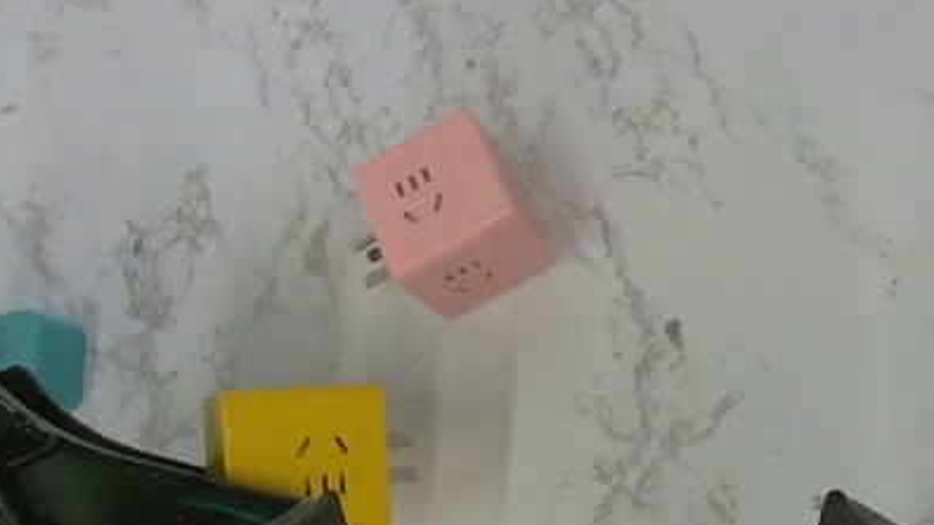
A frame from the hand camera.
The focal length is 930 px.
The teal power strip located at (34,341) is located 42 centimetres from the end effector's fingertips.
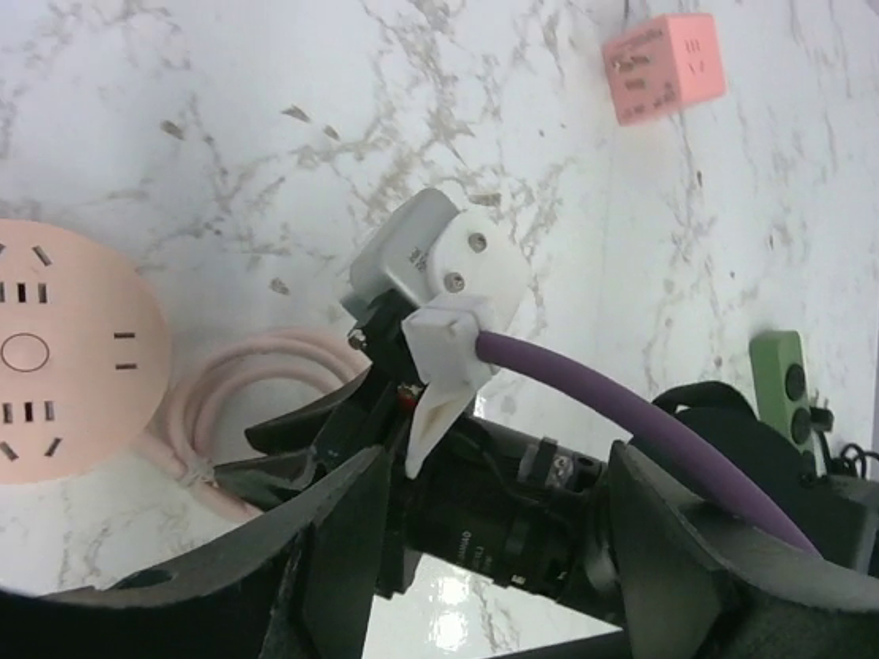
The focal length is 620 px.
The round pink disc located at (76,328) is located 19 centimetres from the end effector's fingertips.
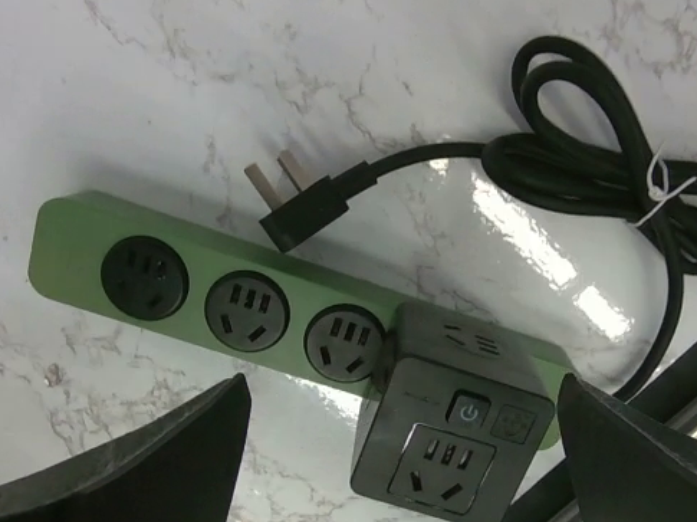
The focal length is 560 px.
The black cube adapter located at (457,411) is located 5 centimetres from the end effector's fingertips.
